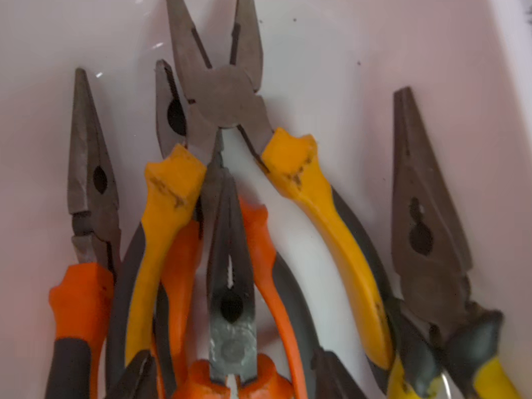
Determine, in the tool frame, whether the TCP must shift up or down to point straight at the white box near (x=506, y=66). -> Up.
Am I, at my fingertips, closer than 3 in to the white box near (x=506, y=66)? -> No.
